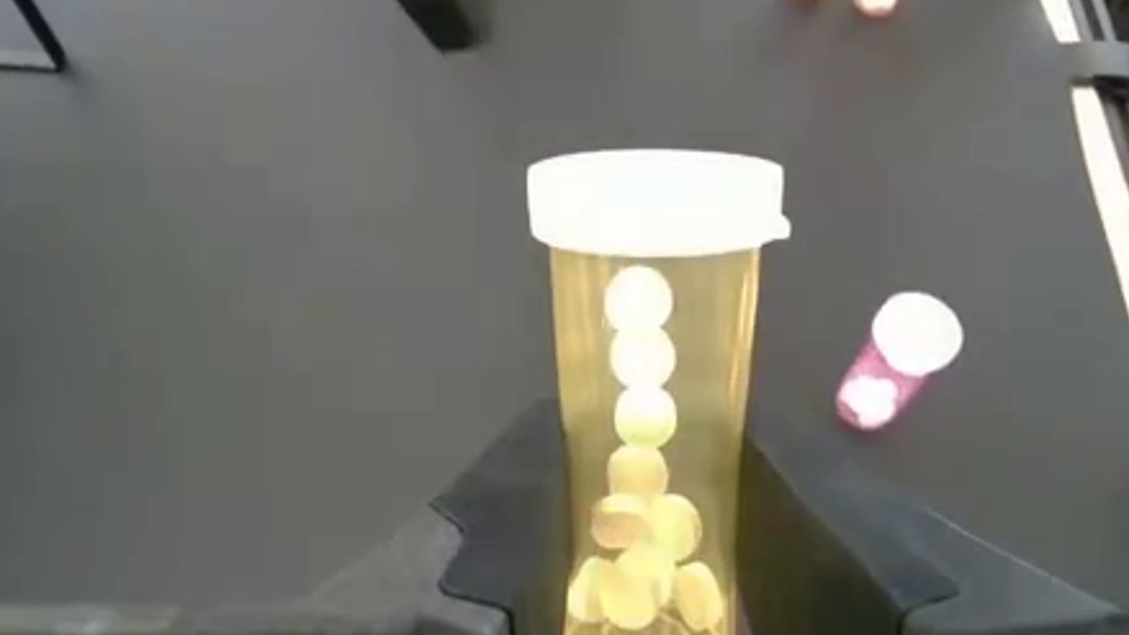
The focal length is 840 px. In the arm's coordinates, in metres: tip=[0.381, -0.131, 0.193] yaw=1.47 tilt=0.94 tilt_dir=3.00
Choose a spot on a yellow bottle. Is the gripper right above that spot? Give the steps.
Yellow bottle: at (641, 489)
Where the gripper would land: (641, 451)
Error right in the image ≈ -0.002 m
Error up in the image ≈ -0.010 m
Image right, in the arm's axes = (cos(yaw), sin(yaw)) = (cos(1.47), sin(1.47)) = (0.101, 0.995)
Image up, in the arm's axes = (-sin(yaw), cos(yaw)) = (-0.995, 0.101)
Move = error right × image right + error up × image up = -0.002 × (0.101, 0.995) + (-0.010) × (-0.995, 0.101) = (0.010, -0.003) m
Target = tip + move = (0.381, -0.131) + (0.010, -0.003) = (0.391, -0.134) m
Length of the move = √(0.010² + (-0.003)²) = 0.010 m
Lined up (within 0.02 m)? 0.010 < 0.02, so yes
